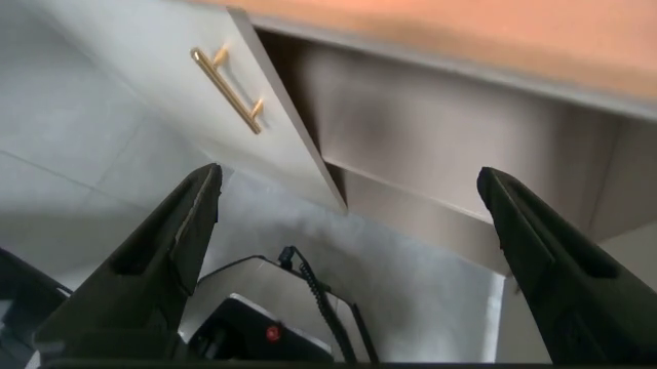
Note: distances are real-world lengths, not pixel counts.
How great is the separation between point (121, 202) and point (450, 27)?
797 mm

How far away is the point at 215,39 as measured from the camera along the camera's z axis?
1.017 ft

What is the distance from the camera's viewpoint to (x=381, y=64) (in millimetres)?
631

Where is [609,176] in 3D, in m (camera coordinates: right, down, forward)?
(0.380, -0.010, 0.457)

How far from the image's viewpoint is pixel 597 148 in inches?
19.63

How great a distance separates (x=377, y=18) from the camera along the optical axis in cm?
20.2

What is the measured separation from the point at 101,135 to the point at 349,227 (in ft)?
2.037

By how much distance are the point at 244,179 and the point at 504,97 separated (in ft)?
2.516

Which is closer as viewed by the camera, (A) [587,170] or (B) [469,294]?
(A) [587,170]

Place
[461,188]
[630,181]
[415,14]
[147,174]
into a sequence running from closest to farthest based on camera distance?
[415,14]
[630,181]
[461,188]
[147,174]

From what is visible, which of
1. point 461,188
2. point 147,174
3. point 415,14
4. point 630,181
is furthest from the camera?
point 147,174

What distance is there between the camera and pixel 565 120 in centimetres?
52.5

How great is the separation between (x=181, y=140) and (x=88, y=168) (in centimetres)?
21.4

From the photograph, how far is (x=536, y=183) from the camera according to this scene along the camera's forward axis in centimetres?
50.3

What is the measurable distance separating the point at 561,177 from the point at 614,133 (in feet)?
0.345

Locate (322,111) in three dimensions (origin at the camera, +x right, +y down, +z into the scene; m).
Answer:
(-0.010, -0.134, 0.621)

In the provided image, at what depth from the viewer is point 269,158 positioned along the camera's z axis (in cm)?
63.1

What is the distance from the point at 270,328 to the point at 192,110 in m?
0.445

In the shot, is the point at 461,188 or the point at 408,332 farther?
the point at 408,332

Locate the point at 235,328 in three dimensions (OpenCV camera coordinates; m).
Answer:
(-0.192, 0.299, 0.696)

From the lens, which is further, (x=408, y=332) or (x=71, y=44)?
(x=408, y=332)

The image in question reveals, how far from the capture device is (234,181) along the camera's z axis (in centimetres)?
107.6

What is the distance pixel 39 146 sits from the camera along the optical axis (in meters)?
0.579
